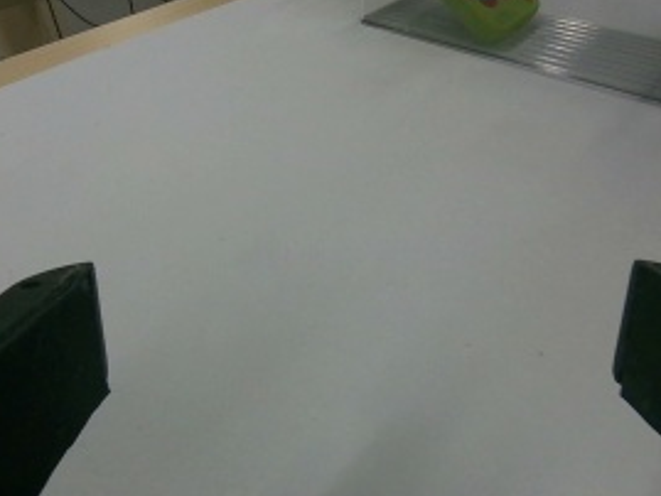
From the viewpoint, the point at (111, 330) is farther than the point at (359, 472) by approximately 3.6 centimeters.
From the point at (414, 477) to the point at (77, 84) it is 30.6 centimeters.
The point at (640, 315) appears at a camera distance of 8.4 centimeters.
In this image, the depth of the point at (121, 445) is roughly 16.6 centimeters.
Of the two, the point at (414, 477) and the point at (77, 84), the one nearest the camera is the point at (414, 477).
